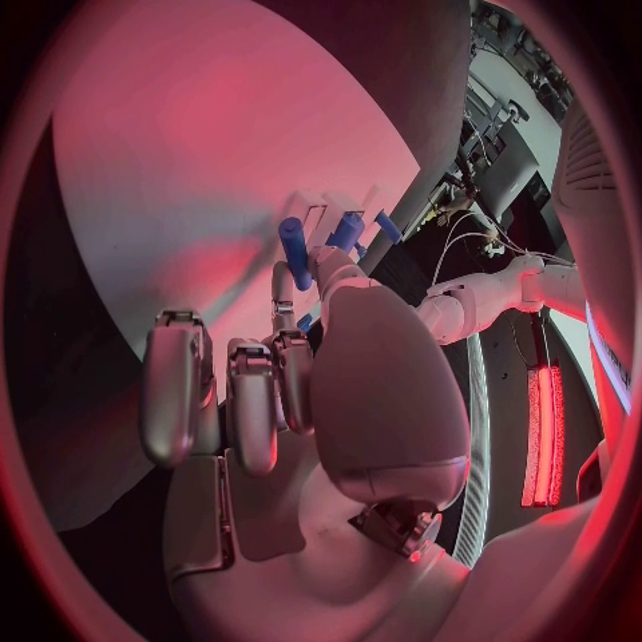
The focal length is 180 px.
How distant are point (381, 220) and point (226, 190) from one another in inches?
8.43

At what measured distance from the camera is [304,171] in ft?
0.310

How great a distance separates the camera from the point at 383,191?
0.192 m

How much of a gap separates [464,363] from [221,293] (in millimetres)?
3031

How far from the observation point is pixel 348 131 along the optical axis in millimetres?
91

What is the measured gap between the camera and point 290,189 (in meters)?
0.098

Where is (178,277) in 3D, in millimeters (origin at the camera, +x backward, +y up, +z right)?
(-76, 18, -71)

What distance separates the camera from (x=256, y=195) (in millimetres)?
83

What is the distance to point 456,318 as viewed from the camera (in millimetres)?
300

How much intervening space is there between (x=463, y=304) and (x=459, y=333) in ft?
0.176

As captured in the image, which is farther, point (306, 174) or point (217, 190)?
point (306, 174)

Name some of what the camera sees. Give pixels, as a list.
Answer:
- small blue peg [294,252]

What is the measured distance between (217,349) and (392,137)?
23.6 cm

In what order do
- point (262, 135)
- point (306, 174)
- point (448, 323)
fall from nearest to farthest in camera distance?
point (262, 135), point (306, 174), point (448, 323)

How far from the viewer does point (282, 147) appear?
72mm

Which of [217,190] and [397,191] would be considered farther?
[397,191]

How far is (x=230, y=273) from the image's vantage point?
11.0 centimetres

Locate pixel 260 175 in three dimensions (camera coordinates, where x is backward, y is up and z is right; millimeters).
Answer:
(-75, 57, -27)
